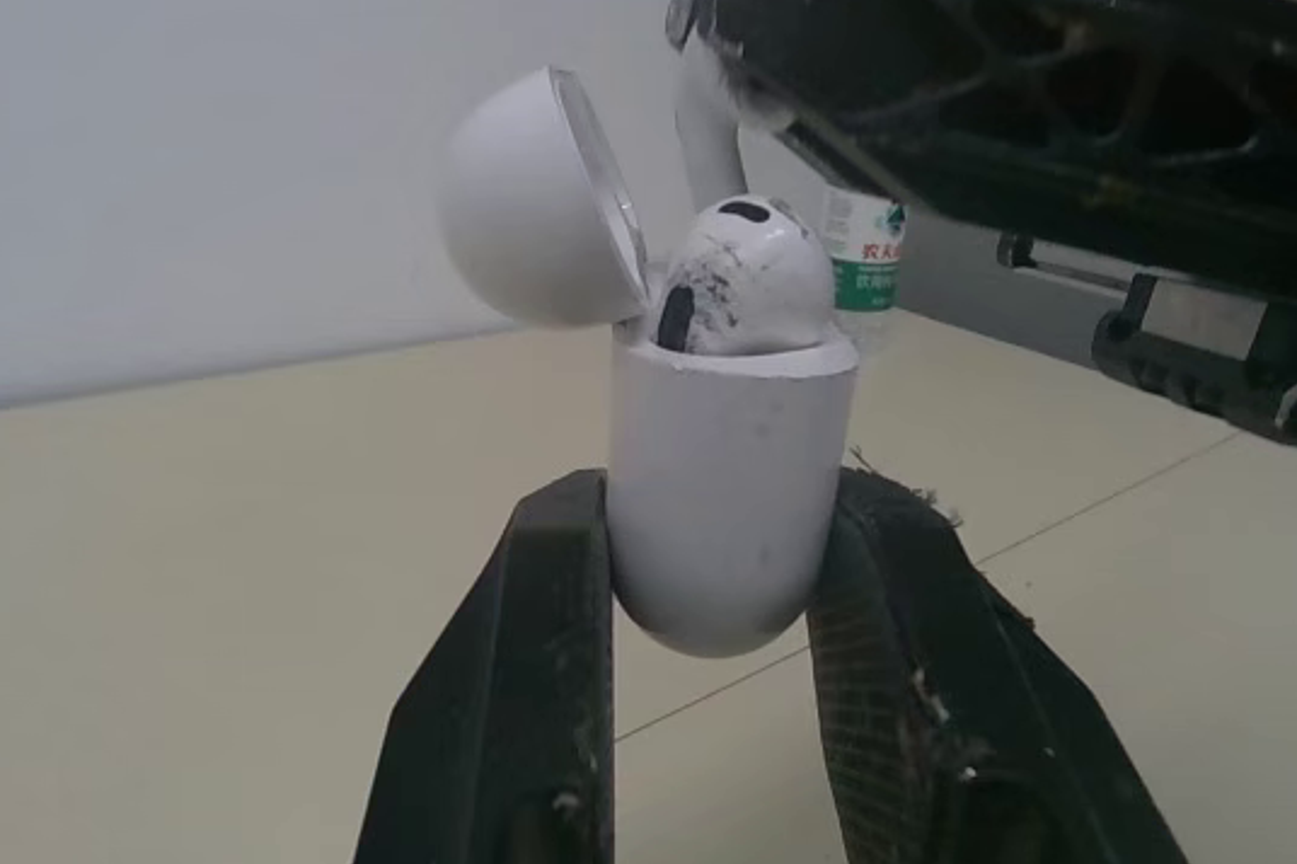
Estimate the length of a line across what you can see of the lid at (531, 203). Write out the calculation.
Actual span ~ 1.8 cm
Endpoints: (495, 95), (572, 325)
Span in the image = sqrt((572 - 495)**2 + (325 - 95)**2) = 243 px
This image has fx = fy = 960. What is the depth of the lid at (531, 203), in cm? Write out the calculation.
Distance from the camera = focal length * actual span / span in the image = 960 * 1.8 / 243 = 7.1 cm
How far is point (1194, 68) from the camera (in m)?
0.07
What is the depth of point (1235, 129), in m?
0.07
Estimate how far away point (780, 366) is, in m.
0.07
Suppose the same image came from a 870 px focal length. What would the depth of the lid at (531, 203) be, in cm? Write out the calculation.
Distance from the camera = focal length * actual span / span in the image = 870 * 1.8 / 243 = 6.4 cm
